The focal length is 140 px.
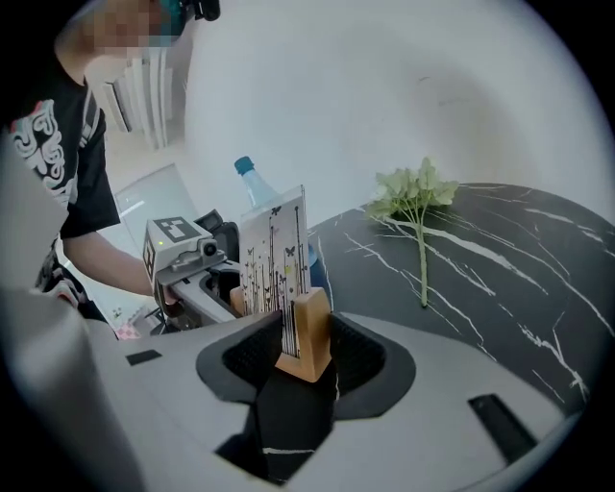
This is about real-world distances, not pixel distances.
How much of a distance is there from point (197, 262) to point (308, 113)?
1.923 feet

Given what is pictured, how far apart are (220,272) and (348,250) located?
21.1cm

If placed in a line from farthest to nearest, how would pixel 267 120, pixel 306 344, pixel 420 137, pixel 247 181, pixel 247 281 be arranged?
pixel 267 120, pixel 420 137, pixel 247 181, pixel 247 281, pixel 306 344

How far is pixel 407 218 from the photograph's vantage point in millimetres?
244

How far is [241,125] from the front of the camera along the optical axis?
64.2 cm

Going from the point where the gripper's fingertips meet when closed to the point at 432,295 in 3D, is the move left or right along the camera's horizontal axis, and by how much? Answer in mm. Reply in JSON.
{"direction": "right", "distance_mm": 121}

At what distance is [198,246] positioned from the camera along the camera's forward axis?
170mm

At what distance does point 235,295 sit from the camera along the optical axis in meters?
0.138

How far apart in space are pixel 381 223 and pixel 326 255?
137mm

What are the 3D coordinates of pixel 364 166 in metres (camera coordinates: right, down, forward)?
(0.188, -0.253, 0.424)

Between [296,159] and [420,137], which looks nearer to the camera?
[420,137]

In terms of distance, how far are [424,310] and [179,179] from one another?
247.2cm

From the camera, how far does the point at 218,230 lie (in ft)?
2.956

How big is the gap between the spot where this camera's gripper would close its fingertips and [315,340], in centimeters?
2.7

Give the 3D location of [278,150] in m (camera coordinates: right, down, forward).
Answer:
(-0.132, -0.425, 0.586)

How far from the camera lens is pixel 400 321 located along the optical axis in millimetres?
102

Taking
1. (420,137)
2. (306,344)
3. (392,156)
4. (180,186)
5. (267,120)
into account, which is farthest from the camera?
(180,186)

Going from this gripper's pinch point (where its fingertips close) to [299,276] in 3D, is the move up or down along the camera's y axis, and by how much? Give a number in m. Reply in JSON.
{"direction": "up", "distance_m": 0.030}

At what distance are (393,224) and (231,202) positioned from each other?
1234 millimetres

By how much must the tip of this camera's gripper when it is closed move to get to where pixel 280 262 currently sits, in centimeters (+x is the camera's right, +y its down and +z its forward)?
(-1.5, -3.8, 0.7)

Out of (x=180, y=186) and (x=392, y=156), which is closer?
(x=392, y=156)

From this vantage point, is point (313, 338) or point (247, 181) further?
point (247, 181)

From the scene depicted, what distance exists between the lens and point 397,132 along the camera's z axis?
0.998 feet

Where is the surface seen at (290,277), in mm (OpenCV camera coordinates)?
(-12, 25, 106)

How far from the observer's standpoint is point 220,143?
2.736ft

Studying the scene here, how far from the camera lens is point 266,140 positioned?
59.5 centimetres

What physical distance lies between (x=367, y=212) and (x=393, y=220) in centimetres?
6.2
